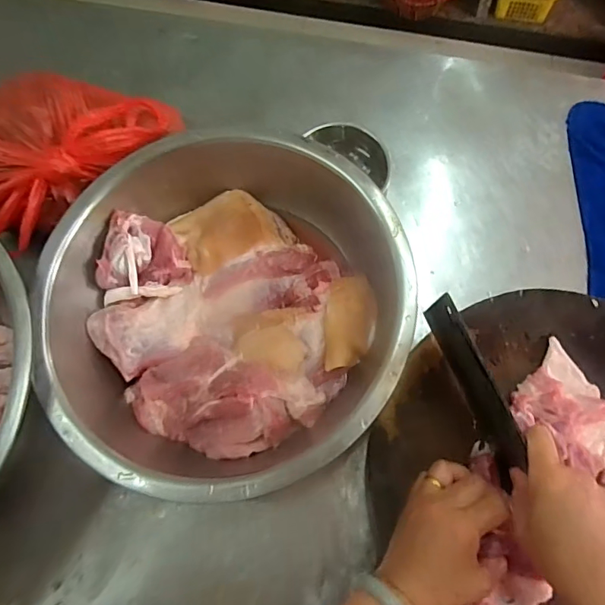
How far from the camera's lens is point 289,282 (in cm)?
55.7

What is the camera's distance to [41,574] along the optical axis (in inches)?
22.25

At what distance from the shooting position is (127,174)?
0.542m

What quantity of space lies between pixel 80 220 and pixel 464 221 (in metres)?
0.458

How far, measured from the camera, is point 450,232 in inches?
23.65

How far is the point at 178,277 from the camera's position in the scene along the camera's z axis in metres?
0.553

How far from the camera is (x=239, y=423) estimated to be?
1.593 feet

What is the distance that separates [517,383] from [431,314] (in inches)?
4.58

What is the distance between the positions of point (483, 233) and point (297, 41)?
1.363 feet

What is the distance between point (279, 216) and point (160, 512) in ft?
1.169

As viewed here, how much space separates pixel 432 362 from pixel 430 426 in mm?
65

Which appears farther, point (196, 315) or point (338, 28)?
point (338, 28)

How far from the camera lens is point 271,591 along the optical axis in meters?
0.520

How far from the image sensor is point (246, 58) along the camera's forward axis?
702mm

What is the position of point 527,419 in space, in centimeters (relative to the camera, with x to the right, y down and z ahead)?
(22.1, 11.4, 45.6)

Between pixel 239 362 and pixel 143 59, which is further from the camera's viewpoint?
pixel 143 59

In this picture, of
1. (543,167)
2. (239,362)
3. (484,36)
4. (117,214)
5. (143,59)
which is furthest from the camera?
(484,36)

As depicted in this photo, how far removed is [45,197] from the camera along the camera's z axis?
56.7 centimetres

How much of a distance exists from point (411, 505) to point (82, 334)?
14.82 inches

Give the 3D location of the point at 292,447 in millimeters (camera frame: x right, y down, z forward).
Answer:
(-8, 149, 505)

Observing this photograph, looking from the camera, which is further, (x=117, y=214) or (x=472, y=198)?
(x=472, y=198)

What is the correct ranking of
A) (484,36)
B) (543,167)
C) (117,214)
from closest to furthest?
(117,214), (543,167), (484,36)

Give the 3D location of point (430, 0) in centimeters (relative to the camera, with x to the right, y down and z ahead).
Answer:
(45.1, -106.7, 157.5)
